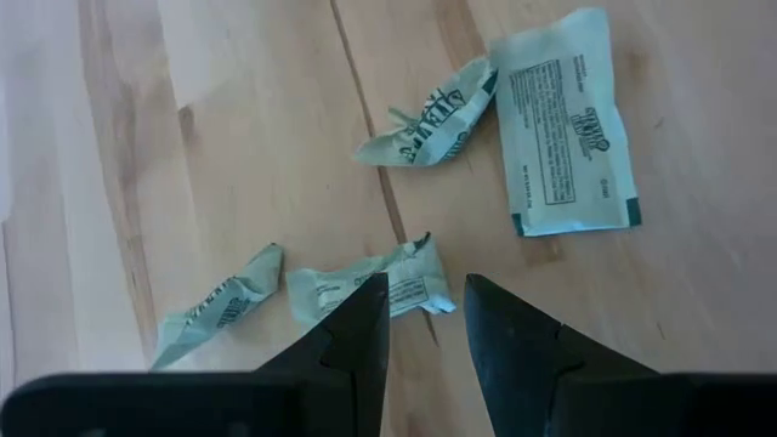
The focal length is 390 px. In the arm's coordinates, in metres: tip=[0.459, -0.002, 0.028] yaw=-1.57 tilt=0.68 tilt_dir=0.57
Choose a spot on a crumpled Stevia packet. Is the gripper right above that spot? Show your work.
Crumpled Stevia packet: pixel (407, 278)
Going straight down, the gripper lands at: (430, 290)
Gap right in the picture ≈ -0.007 m
Gap up in the picture ≈ 0.003 m
Picture right, in the arm's axes = (cos(yaw), sin(yaw)) = (cos(-1.57), sin(-1.57)) = (0.001, -1.000)
Picture up, in the arm's axes = (-sin(yaw), cos(yaw)) = (1.000, 0.001)
Move = gap right · picture right + gap up · picture up = -0.007 · (0.001, -1.000) + 0.003 · (1.000, 0.001) = (0.003, 0.007) m
New position = tip + move = (0.459, -0.002) + (0.003, 0.007) = (0.462, 0.005) m
Length of the move = √(0.003² + 0.007²) = 0.008 m
Lined up (within 0.02 m)? 0.008 < 0.02, so yes
